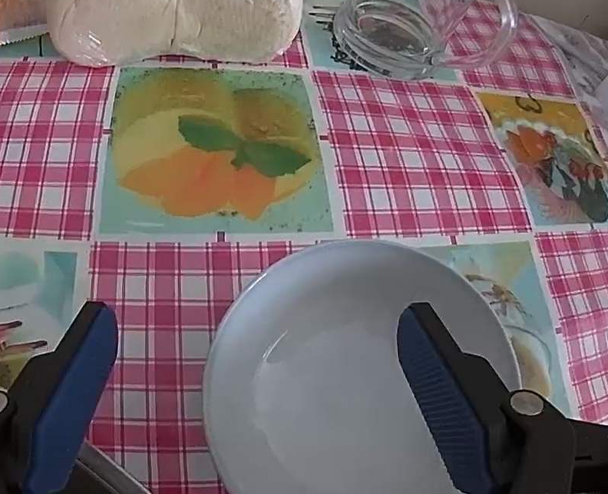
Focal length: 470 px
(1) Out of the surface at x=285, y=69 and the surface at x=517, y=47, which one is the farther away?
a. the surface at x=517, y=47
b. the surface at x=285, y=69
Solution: a.
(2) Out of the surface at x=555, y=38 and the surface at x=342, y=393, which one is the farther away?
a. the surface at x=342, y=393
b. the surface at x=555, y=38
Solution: b.
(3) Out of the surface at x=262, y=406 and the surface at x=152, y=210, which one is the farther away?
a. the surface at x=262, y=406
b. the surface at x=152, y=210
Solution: b.
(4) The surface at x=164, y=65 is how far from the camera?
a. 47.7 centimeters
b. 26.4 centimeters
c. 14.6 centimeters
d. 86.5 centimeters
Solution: b.
